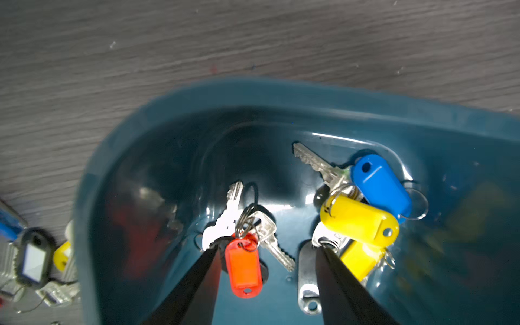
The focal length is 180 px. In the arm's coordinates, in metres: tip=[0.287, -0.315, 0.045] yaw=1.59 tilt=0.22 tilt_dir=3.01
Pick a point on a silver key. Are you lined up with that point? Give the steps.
Silver key: pixel (266, 229)
Where the gripper would land: (262, 228)
Error right in the image ≈ 0.003 m
Error up in the image ≈ -0.001 m
Image right, in the arm's axes = (cos(yaw), sin(yaw)) = (cos(1.59), sin(1.59)) = (-0.019, 1.000)
Image up, in the arm's axes = (-sin(yaw), cos(yaw)) = (-1.000, -0.019)
Move = error right * image right + error up * image up = 0.003 * (-0.019, 1.000) + (-0.001) * (-1.000, -0.019) = (0.001, 0.003) m
Target = tip + move = (0.287, -0.315) + (0.001, 0.003) = (0.288, -0.312) m
Length of the move = sqrt(0.001^2 + 0.003^2) = 0.003 m
Lined up (within 0.02 m)? 0.003 < 0.02, so yes
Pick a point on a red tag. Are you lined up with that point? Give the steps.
Red tag: pixel (242, 261)
Where the gripper would land: (262, 228)
Error right in the image ≈ -0.012 m
Error up in the image ≈ -0.017 m
Image right, in the arm's axes = (cos(yaw), sin(yaw)) = (cos(1.59), sin(1.59)) = (-0.019, 1.000)
Image up, in the arm's axes = (-sin(yaw), cos(yaw)) = (-1.000, -0.019)
Move = error right * image right + error up * image up = -0.012 * (-0.019, 1.000) + (-0.017) * (-1.000, -0.019) = (0.017, -0.012) m
Target = tip + move = (0.287, -0.315) + (0.017, -0.012) = (0.304, -0.327) m
Length of the move = sqrt(0.017^2 + (-0.012)^2) = 0.021 m
Lined up (within 0.02 m)? 0.021 >= 0.02, so no
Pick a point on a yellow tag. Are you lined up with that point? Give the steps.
Yellow tag: pixel (351, 218)
Where the gripper would land: (262, 228)
Error right in the image ≈ 0.051 m
Error up in the image ≈ 0.015 m
Image right, in the arm's axes = (cos(yaw), sin(yaw)) = (cos(1.59), sin(1.59)) = (-0.019, 1.000)
Image up, in the arm's axes = (-sin(yaw), cos(yaw)) = (-1.000, -0.019)
Move = error right * image right + error up * image up = 0.051 * (-0.019, 1.000) + 0.015 * (-1.000, -0.019) = (-0.016, 0.051) m
Target = tip + move = (0.287, -0.315) + (-0.016, 0.051) = (0.271, -0.264) m
Length of the move = sqrt((-0.016)^2 + 0.051^2) = 0.053 m
Lined up (within 0.02 m)? 0.053 >= 0.02, so no
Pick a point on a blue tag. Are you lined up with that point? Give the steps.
Blue tag: pixel (383, 191)
Where the gripper would land: (262, 228)
Error right in the image ≈ 0.070 m
Error up in the image ≈ 0.029 m
Image right, in the arm's axes = (cos(yaw), sin(yaw)) = (cos(1.59), sin(1.59)) = (-0.019, 1.000)
Image up, in the arm's axes = (-sin(yaw), cos(yaw)) = (-1.000, -0.019)
Move = error right * image right + error up * image up = 0.070 * (-0.019, 1.000) + 0.029 * (-1.000, -0.019) = (-0.030, 0.069) m
Target = tip + move = (0.287, -0.315) + (-0.030, 0.069) = (0.257, -0.246) m
Length of the move = sqrt((-0.030)^2 + 0.069^2) = 0.075 m
Lined up (within 0.02 m)? 0.075 >= 0.02, so no
